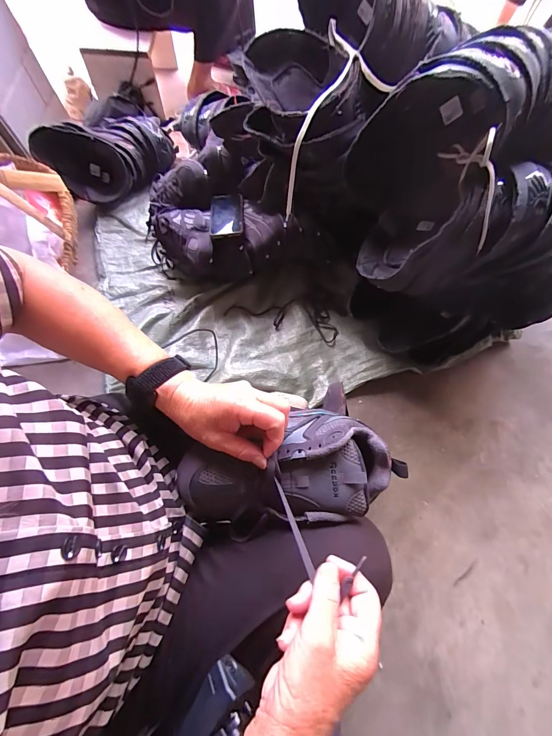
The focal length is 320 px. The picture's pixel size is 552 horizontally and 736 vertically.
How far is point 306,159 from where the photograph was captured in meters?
0.605

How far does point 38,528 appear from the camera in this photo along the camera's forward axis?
18.8cm

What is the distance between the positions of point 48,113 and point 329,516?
4.488ft

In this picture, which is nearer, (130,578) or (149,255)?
(130,578)

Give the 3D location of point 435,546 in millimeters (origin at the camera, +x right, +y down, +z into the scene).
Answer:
(357, 400, 693)

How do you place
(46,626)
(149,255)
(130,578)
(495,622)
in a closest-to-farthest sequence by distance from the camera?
(46,626), (130,578), (495,622), (149,255)

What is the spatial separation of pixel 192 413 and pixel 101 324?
0.414ft

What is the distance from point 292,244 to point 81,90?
39.15 inches

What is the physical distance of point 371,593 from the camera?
263mm

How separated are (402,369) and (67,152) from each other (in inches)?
40.08

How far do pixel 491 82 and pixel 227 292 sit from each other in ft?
2.143

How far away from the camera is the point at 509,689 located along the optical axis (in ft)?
2.000

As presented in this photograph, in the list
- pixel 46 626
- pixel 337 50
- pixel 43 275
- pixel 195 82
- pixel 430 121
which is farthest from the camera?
pixel 195 82

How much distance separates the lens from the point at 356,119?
1.908 feet

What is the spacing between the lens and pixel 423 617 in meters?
0.663

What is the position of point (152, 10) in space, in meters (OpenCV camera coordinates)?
(-0.345, -1.006, 0.949)

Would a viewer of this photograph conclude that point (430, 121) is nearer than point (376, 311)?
Yes

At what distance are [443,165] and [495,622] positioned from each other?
2.985 feet

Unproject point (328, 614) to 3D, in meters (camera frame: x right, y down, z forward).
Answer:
(0.040, 0.189, 0.238)

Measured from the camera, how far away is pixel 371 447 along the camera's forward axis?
37.0 cm

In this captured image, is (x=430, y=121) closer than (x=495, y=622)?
Yes

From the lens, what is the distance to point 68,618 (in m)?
0.189

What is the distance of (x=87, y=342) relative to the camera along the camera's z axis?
0.321m
